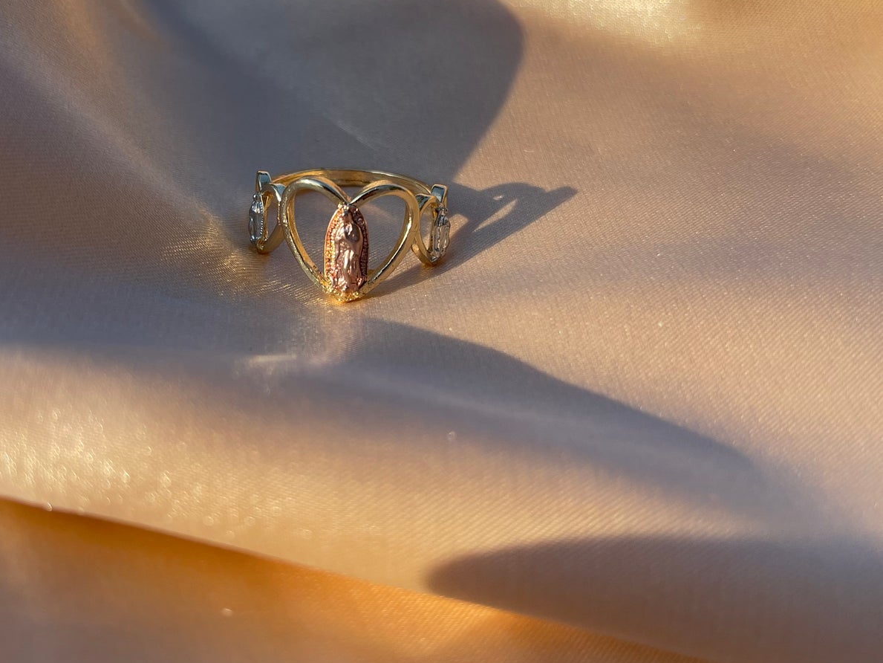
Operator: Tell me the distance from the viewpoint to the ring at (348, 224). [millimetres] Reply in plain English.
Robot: Looks like 212 mm.
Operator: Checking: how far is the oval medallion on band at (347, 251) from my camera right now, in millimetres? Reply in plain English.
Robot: About 213 mm.
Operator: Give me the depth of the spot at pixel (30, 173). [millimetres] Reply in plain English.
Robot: It's 206 mm away.
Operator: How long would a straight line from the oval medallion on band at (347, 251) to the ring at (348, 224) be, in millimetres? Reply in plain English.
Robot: roughly 3 mm
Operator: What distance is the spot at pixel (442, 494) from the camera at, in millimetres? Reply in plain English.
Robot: Somewhere near 180 mm.
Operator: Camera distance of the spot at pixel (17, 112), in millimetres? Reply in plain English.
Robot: Roughly 208 mm.
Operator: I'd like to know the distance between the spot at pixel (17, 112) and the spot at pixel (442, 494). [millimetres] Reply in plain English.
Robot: They're about 60 mm apart.
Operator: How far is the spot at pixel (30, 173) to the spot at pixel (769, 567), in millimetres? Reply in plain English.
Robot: It comes to 79 mm.
